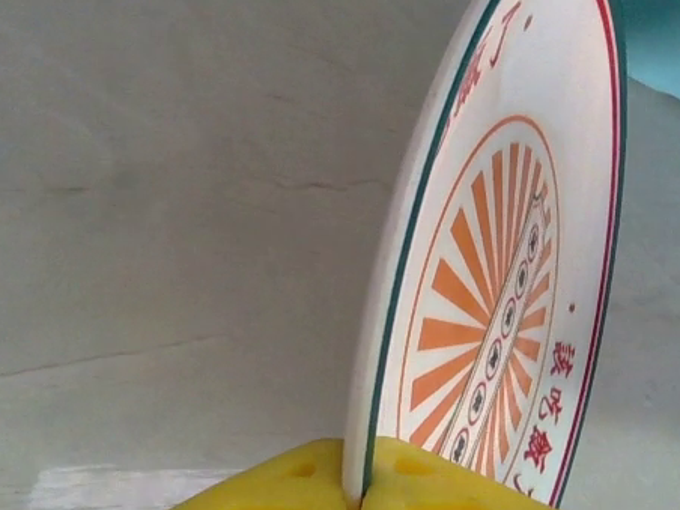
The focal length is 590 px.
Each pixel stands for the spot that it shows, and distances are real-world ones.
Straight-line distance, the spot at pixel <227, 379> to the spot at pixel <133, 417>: 0.03 m.
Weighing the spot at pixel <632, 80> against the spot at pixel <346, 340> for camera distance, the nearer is the spot at pixel <346, 340>.
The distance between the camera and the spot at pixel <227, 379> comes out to 0.18 m.
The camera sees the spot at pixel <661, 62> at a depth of 0.21 m.
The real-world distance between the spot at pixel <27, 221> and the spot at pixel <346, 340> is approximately 0.10 m.
